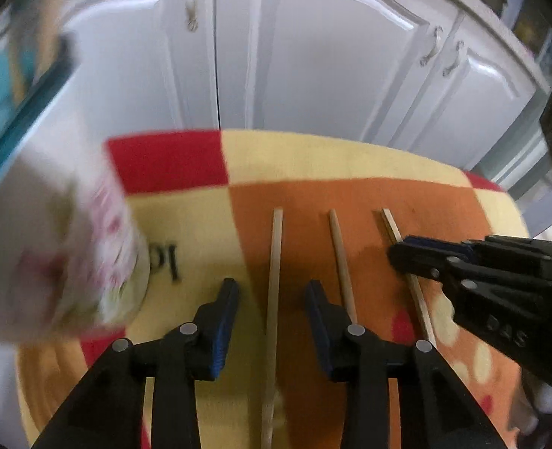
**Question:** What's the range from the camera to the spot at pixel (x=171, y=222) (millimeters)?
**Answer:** 140mm

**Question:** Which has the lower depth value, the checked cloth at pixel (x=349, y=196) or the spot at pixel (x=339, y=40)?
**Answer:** The checked cloth at pixel (x=349, y=196)

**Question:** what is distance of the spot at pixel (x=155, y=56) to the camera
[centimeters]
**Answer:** 30.3cm

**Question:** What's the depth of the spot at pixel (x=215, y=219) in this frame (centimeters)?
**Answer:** 14.4cm

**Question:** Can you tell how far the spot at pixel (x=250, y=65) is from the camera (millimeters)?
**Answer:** 360mm

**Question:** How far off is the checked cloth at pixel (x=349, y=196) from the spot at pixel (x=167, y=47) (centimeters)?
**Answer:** 40.9cm

